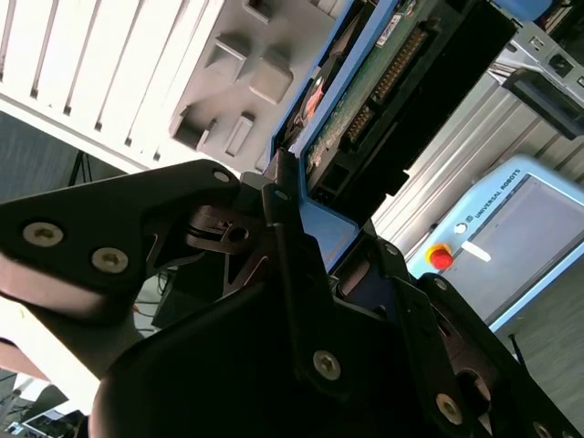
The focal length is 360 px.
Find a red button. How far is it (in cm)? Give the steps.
Location: (441, 259)
Opposite edges: (432, 251), (448, 266)
Apparent size = √((448 − 432)² + (266 − 251)²) = 22 px
Physical size ≈ 3.1 cm
Depth = focal length × physical size ÷ apparent size = 360 × 3.1 ÷ 22 = 50.7 cm
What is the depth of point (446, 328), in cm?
10.9
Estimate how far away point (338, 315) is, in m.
0.09
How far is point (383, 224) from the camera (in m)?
0.54
